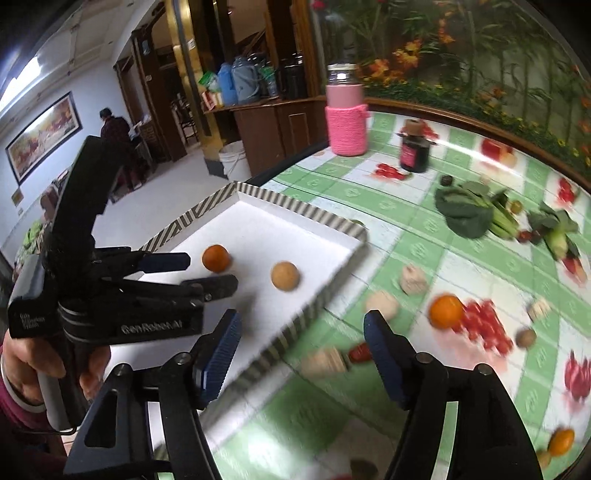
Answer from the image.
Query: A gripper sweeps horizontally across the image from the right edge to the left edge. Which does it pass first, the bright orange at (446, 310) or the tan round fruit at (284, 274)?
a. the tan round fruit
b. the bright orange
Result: b. the bright orange
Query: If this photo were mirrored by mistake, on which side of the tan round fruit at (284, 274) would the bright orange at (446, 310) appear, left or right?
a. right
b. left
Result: b. left
